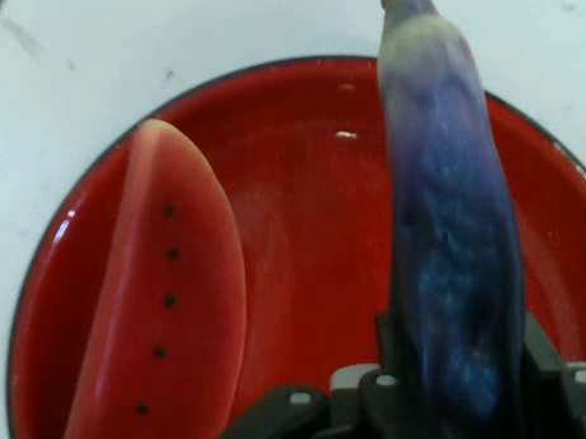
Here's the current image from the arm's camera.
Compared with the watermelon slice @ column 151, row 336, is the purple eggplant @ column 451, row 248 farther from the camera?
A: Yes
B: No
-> B
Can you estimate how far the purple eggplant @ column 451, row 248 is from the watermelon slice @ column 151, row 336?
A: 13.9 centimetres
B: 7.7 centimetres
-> A
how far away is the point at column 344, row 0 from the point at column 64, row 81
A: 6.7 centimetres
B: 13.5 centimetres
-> B
